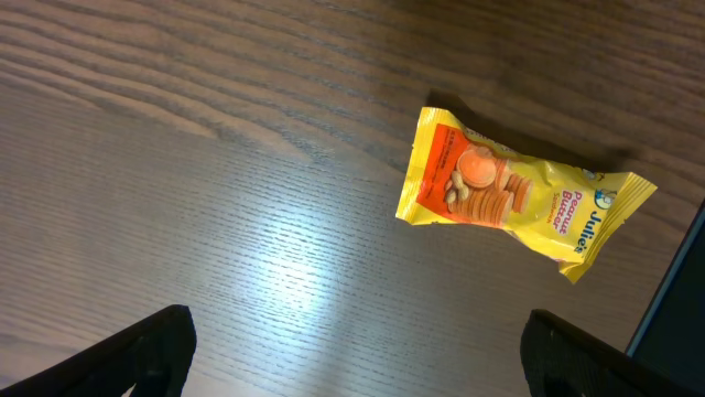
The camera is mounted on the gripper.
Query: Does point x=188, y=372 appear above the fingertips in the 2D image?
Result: No.
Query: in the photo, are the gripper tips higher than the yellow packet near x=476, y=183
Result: No.
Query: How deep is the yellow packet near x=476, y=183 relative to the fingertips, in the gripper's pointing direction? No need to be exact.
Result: 4 inches in the pointing direction.
